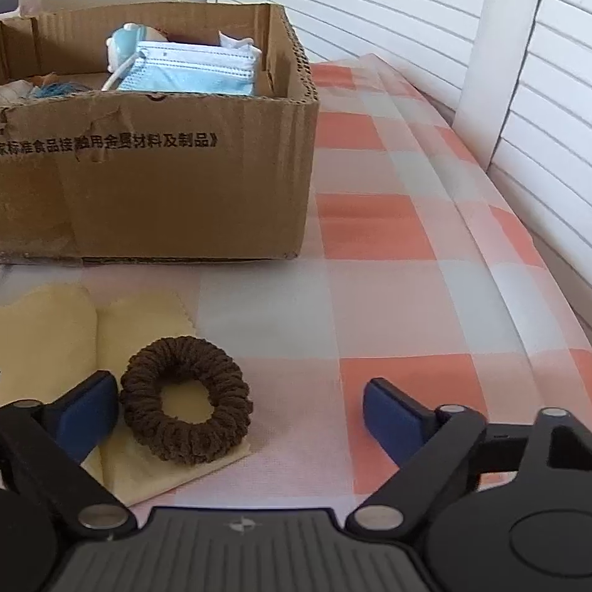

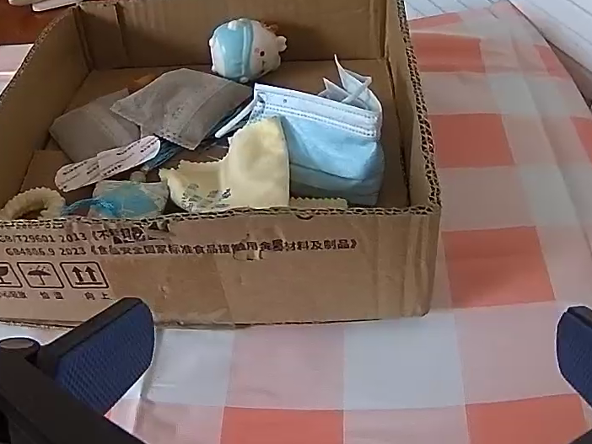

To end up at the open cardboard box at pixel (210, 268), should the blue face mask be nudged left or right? left
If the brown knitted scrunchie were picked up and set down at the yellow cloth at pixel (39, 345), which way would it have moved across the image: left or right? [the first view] left
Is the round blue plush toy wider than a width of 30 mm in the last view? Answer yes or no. Yes.
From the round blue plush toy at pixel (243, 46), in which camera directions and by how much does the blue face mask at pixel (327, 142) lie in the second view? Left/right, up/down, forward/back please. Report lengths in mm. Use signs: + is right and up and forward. [+63, -69, -88]
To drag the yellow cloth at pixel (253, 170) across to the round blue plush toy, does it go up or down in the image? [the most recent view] up
